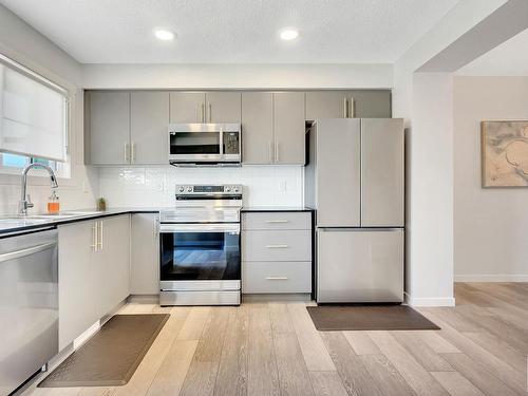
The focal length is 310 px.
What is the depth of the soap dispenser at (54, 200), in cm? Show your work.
Edge pixels: (53, 187), (53, 214)
Physical span ≈ 21.7 cm
Span in the image = 214 − 187 = 27 px
Distance = focal length × physical span ÷ span in the image = 310 × 21.7 ÷ 27 = 249.1 cm
